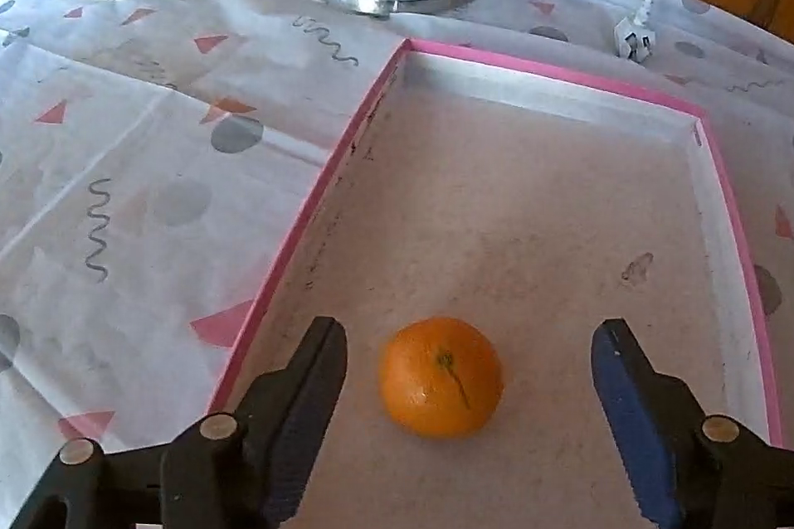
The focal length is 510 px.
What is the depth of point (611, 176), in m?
0.270
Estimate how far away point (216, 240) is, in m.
0.210
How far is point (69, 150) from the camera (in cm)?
23.4
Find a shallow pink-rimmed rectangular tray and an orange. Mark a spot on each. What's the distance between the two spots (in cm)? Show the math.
Shallow pink-rimmed rectangular tray: at (533, 202), depth ~ 24.9 cm
Orange: at (440, 375), depth ~ 14.6 cm
Offset in the image plane ~ 6.4 cm
Depth offset = 24.9 - 14.6 = 10.3 cm
Straight-line distance = sqrt(offset in the image plane**2 + depth offset**2) = sqrt(6.4**2 + 10.3**2) = 12.1 cm
